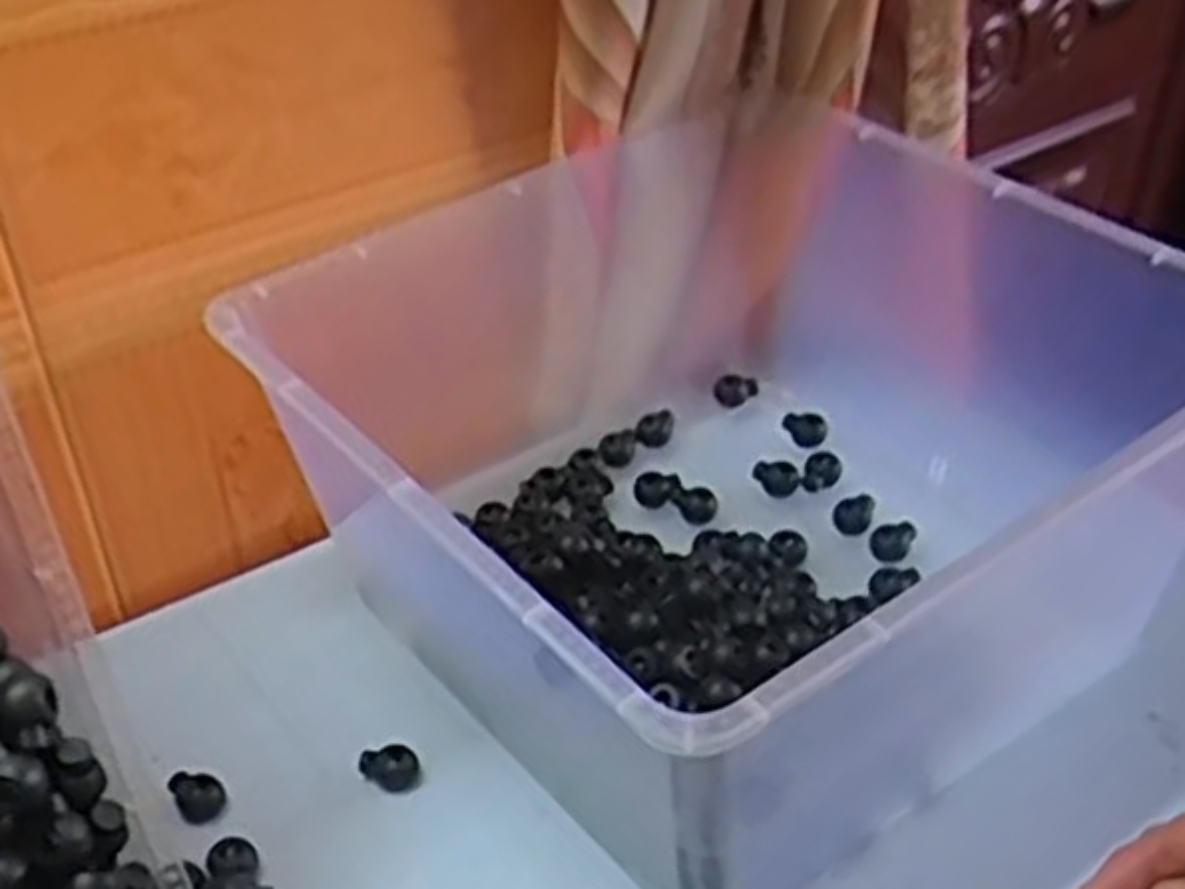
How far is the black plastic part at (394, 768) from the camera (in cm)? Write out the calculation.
Edge pixels: (358, 768), (422, 768)
Actual size: about 2.5 cm
Size in pixels = 422 - 358 = 64 px
Focal length: about 1360 px
Depth = focal length * actual size / size in pixels = 1360 * 2.5 / 64 = 53.1 cm
